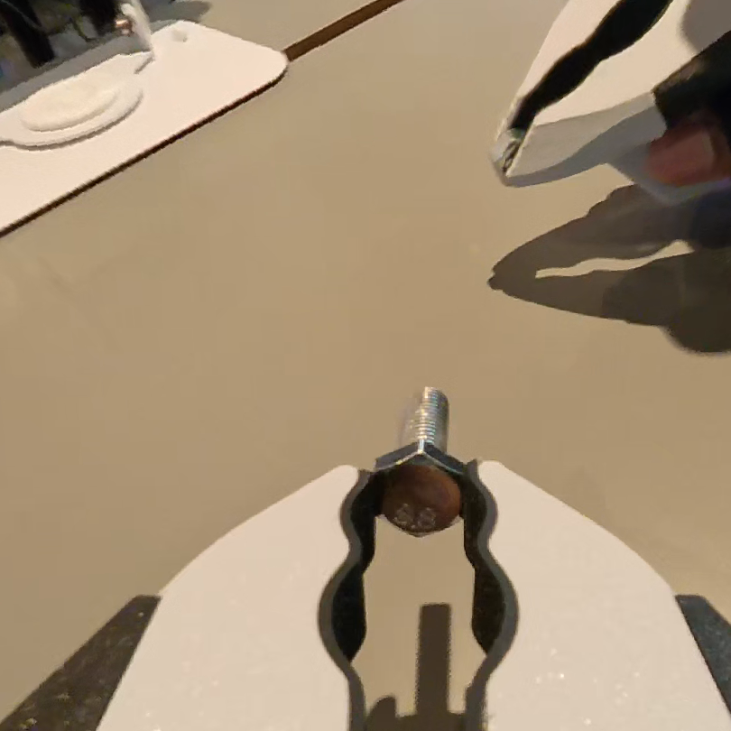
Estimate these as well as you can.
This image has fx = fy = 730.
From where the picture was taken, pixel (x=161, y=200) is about 405 millimeters away.
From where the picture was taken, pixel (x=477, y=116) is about 402 millimeters away.
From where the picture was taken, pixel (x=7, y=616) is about 224 millimeters away.
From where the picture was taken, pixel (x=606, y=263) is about 292 millimeters away.
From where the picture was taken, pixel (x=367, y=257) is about 330 millimeters away.
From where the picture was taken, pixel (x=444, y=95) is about 427 millimeters away.
